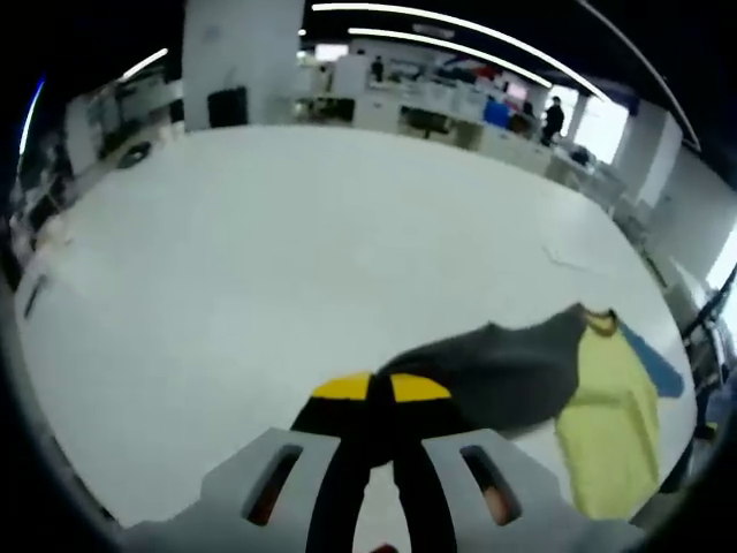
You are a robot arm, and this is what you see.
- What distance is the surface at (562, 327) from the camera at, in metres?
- 0.279 metres
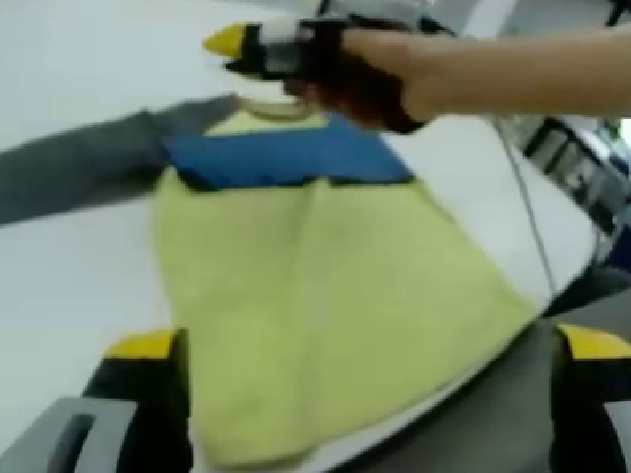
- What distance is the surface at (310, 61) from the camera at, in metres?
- 0.248 metres
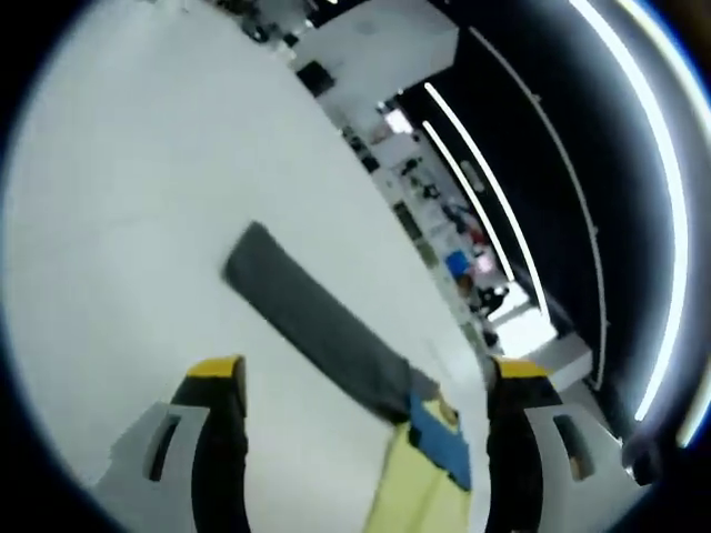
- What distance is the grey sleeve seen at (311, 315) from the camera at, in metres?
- 0.242 metres
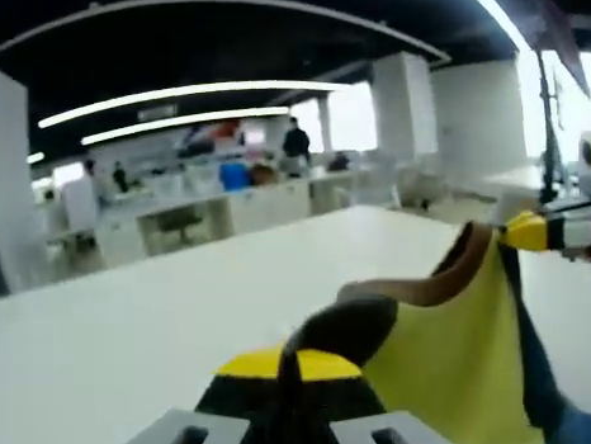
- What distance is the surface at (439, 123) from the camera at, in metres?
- 4.461 metres
